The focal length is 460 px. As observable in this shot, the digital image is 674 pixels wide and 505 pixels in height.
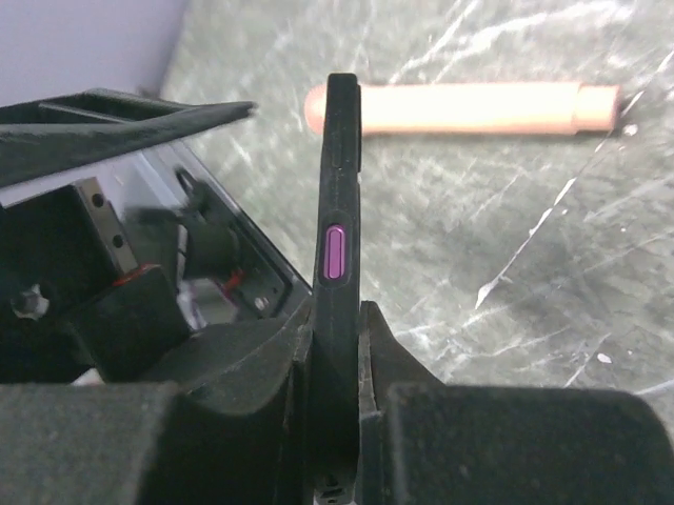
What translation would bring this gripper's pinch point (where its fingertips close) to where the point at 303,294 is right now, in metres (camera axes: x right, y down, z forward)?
(-0.034, 0.023, 0.301)

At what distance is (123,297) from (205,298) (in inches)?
13.95

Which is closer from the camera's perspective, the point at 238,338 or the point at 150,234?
the point at 238,338

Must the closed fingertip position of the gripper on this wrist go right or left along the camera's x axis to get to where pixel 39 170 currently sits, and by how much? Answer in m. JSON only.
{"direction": "left", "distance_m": 0.093}

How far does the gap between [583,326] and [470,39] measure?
0.219 m

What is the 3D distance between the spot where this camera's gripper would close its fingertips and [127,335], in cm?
10.9

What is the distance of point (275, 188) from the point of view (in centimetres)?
47.7

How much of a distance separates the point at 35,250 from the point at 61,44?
0.497m

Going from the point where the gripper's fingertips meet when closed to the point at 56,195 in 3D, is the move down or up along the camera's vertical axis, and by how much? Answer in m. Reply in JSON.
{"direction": "up", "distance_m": 0.041}

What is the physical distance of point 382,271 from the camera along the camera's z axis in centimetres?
39.1

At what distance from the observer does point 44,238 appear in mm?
181

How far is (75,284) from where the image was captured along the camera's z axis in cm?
19.4

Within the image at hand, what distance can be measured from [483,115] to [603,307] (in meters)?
0.145

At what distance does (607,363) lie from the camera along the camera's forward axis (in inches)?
10.97

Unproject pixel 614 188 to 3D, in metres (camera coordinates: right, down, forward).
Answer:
(0.171, -0.039, 0.272)

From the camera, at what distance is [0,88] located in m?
0.546

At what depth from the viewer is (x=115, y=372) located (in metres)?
0.197

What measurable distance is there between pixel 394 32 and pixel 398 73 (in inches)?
1.36

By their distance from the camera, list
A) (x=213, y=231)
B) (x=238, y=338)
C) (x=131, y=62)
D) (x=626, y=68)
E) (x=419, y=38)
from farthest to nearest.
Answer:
1. (x=131, y=62)
2. (x=213, y=231)
3. (x=419, y=38)
4. (x=626, y=68)
5. (x=238, y=338)

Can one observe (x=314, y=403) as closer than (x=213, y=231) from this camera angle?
Yes

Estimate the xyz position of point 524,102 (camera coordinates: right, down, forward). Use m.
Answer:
(0.117, -0.093, 0.276)

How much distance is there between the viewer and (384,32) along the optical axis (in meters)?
0.379

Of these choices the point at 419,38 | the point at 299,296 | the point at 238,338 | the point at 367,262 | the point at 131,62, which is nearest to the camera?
the point at 238,338

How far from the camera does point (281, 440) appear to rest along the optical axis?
70 millimetres

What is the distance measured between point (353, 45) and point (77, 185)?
0.935 feet

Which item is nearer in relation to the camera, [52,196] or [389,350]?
[389,350]

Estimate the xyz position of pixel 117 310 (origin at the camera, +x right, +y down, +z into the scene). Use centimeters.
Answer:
(-9.4, 2.5, 20.0)
